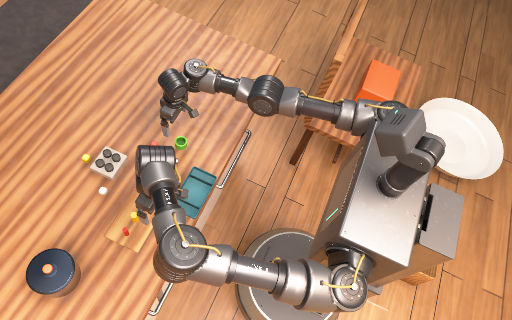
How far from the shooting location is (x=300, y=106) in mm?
1168

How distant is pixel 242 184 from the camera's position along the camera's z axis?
2.398 m

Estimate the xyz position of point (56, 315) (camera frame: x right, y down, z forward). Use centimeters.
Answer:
(-59.9, 46.7, 117.5)

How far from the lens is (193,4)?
118.85 inches

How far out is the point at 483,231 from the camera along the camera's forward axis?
251.9cm

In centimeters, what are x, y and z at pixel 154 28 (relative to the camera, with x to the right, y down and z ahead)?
(-45.2, -58.6, 174.1)

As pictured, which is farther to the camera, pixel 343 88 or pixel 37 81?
pixel 343 88

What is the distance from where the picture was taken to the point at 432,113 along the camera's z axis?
284.4 cm

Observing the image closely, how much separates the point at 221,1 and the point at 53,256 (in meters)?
2.488

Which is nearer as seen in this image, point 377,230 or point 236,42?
point 377,230

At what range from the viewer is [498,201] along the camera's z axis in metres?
2.643

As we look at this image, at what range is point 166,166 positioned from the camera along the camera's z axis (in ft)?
2.896

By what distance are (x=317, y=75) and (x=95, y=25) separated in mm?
1662

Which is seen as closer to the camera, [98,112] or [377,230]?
[377,230]

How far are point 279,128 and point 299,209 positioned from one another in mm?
579

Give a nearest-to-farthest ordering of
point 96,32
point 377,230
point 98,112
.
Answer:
point 377,230, point 98,112, point 96,32

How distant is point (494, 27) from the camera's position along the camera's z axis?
3479mm

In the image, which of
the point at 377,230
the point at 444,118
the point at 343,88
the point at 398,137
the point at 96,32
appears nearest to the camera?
the point at 398,137

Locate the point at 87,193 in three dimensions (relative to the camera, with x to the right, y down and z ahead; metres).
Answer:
(-0.585, 0.116, 1.357)

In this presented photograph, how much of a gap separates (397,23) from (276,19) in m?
1.053

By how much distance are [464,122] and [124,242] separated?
8.425 feet

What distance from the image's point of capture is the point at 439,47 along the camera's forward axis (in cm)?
324.5

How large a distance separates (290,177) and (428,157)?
170.8 centimetres
